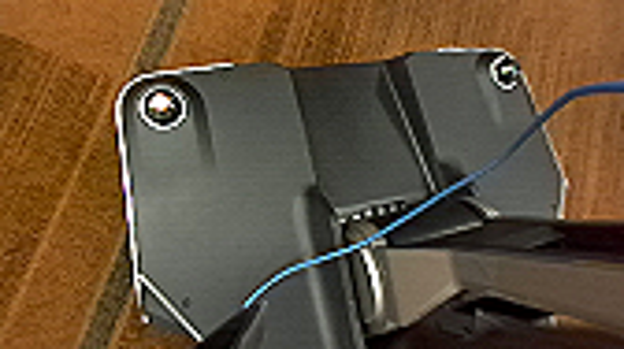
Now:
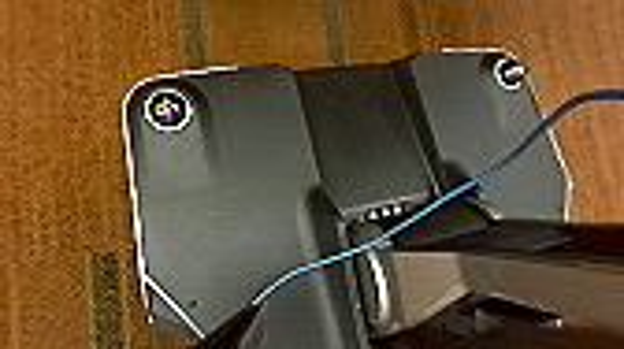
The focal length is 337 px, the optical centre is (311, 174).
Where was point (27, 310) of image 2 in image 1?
[11, 170]
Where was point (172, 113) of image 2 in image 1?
moved
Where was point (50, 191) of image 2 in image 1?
[82, 77]
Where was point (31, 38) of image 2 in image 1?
out of view
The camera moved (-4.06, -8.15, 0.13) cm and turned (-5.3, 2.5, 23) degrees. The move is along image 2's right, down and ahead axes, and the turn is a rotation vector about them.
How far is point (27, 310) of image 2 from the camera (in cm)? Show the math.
Same point in image 1: (11, 170)
Lens distortion: small
Without the rotation = (11, 170) rotated by (5.3, -2.5, -23) degrees = (5, 263)
Disparity in y = 263 - 310 = -47 px
Pixels from centre = 263 - 174 = 89 px
Depth = (focal length × move down - pixels from centre × move ahead) / disparity = (337 × (-8.15) - 89 × 0.13) / (-47) = (-2746.55 - 11.57) / (-47) = -2758.12 / (-47) = 58.7 cm
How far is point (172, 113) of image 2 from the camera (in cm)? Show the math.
Same point in image 1: it moved, so can't triangulate
Depth by eye ≈ 41.5 cm
